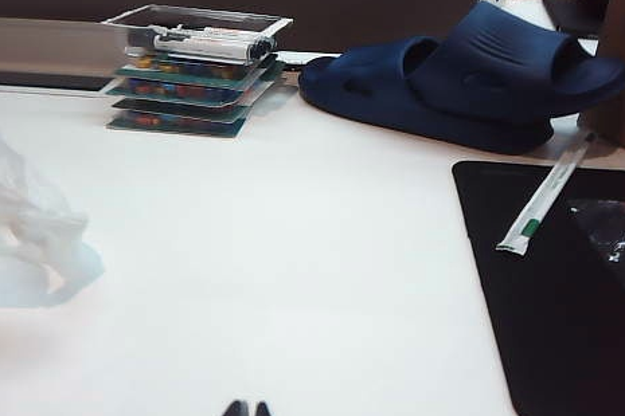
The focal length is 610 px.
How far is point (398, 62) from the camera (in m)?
0.59
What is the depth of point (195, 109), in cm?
59.8
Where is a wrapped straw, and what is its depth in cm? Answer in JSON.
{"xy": [546, 200], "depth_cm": 46.6}
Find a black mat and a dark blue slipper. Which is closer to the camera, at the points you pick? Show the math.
Black mat: pixel (566, 310), depth ≈ 36.2 cm
Dark blue slipper: pixel (472, 75), depth ≈ 54.6 cm
Comparison: 36.2 < 54.6
Closer to the camera: black mat
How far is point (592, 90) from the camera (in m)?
0.52
